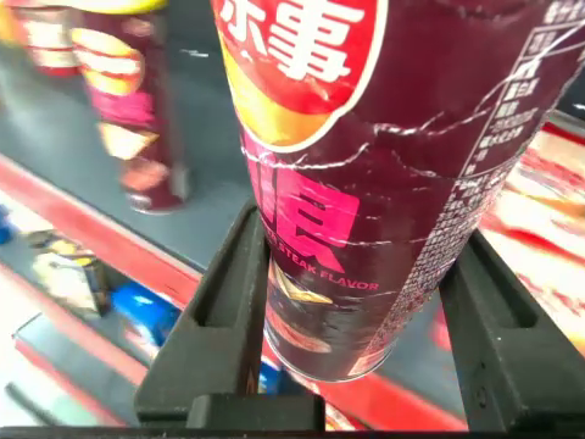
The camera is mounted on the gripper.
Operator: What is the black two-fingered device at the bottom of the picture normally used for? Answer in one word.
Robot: Gripping
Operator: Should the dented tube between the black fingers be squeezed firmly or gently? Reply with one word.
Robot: Gently
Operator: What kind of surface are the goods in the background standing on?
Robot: They are on dark grey shelves with red front edges, like those in a shop.
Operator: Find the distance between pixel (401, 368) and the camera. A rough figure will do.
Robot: 325 millimetres.
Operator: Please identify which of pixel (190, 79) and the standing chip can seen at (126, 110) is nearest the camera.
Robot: The standing chip can seen at (126, 110).
